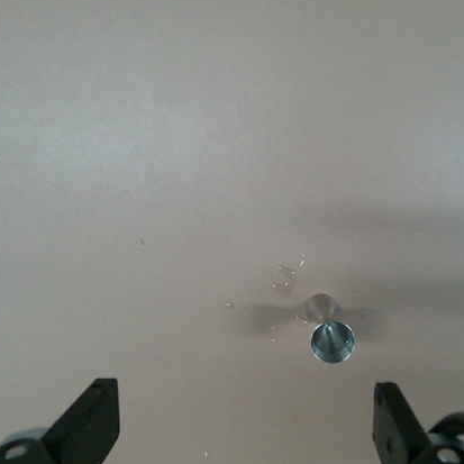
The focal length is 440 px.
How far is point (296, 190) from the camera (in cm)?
55.8
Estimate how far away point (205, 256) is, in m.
0.569
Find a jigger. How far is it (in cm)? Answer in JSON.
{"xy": [333, 340], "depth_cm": 47.7}
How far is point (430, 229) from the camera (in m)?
0.568
